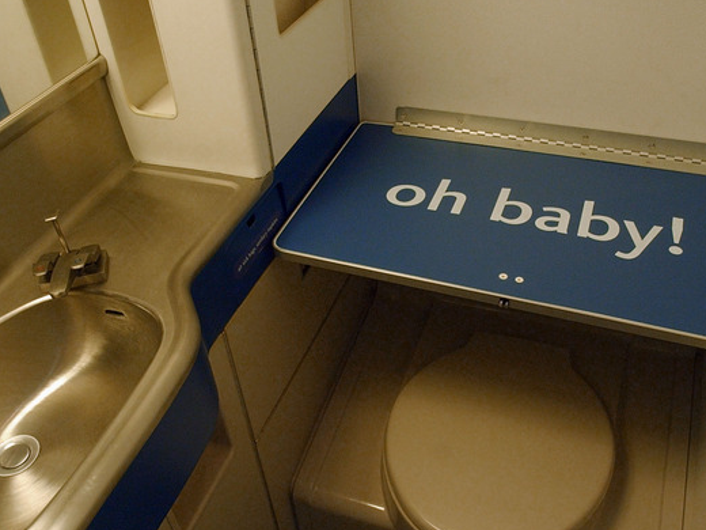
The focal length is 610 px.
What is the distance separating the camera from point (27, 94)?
1020 mm

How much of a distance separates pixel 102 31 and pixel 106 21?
0.02 metres

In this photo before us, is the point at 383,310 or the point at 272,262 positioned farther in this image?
the point at 383,310

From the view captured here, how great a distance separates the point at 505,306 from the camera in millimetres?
979

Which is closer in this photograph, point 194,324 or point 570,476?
point 194,324

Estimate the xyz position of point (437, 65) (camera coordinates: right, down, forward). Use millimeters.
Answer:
(179, -422, 1298)

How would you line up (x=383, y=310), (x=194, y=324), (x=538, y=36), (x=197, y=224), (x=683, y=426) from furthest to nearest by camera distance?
(x=383, y=310)
(x=683, y=426)
(x=538, y=36)
(x=197, y=224)
(x=194, y=324)

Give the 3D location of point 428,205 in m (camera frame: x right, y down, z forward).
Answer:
(0.14, -0.11, 1.15)

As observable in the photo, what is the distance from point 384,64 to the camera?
134cm

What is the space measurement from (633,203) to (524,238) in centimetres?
24

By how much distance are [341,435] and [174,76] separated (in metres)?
0.90

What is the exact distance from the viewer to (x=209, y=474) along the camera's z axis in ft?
3.51

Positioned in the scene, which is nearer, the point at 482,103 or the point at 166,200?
the point at 166,200

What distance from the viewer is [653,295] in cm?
95

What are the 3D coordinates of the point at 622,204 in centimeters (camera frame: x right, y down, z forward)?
(49, -11, 113)

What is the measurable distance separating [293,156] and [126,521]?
0.70m

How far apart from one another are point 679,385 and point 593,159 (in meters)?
0.65

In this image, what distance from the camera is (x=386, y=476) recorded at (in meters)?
1.26

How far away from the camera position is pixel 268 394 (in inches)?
48.2

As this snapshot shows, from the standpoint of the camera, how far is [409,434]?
1263 millimetres

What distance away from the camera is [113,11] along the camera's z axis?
40.3 inches

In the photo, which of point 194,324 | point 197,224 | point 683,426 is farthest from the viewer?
point 683,426

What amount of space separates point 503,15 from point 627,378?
0.93 m
